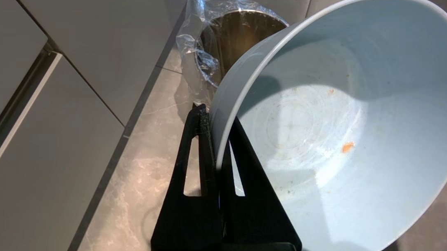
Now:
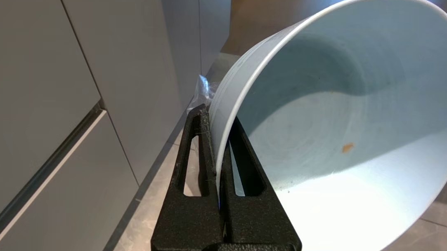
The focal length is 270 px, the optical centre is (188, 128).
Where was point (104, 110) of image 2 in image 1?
[59, 53]
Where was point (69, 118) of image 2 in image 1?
[2, 78]
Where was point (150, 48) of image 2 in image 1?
out of view
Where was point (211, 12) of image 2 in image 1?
out of view
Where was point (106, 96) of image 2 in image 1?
[55, 37]
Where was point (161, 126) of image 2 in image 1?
[145, 53]
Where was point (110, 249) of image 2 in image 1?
[102, 189]
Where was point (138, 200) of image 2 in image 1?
[126, 136]
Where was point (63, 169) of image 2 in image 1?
[13, 142]
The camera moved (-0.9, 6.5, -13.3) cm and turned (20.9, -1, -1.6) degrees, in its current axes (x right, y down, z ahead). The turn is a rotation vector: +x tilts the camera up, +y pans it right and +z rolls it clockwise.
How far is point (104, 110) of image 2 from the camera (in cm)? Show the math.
Same point in image 1: (59, 53)
Lens distortion: small
Corrected for the turn = (59, 53) rotated by (-20.9, 1, 1.6) degrees = (70, 150)
Disparity in y = 150 − 110 = 40 px
Pixels from centre = 150 − 128 = 22 px
Depth = (focal length × move down − pixels from centre × move ahead) ÷ disparity = (270 × 6.5 − 22 × (-13.3)) ÷ 40 = (1755 − (-292.6)) ÷ 40 = 2047.6 ÷ 40 = 51.2 cm
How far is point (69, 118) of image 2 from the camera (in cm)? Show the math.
Same point in image 1: (2, 78)
Lens distortion: small
Corrected for the turn = (2, 78) rotated by (-20.9, 1, 1.6) degrees = (10, 173)
Disparity in x = 10 − 69 = -59 px
Pixels from centre = 10 − 188 = -178 px
Depth = (focal length × move right − pixels from centre × move ahead) ÷ disparity = (270 × (-0.9) − (-178) × (-13.3)) ÷ (-59) = (-243 − 2367.4) ÷ (-59) = -2610.4 ÷ (-59) = 44.2 cm
